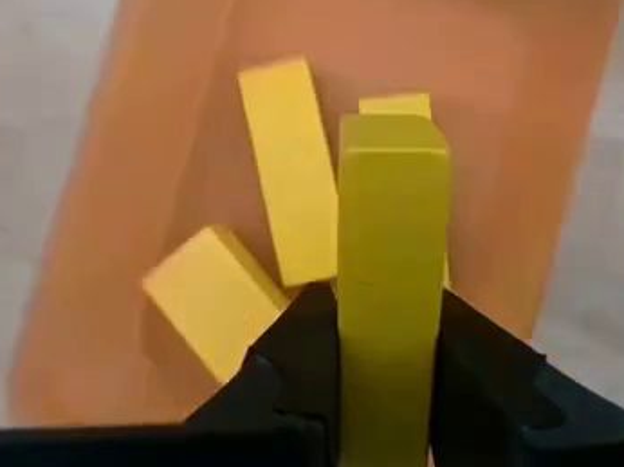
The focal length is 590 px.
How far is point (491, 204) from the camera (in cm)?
21.2
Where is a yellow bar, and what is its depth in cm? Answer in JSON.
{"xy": [280, 100], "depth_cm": 19.5}
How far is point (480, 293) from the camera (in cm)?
21.1
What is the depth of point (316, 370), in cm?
7.0
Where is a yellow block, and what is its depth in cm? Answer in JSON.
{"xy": [395, 155], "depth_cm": 7.2}
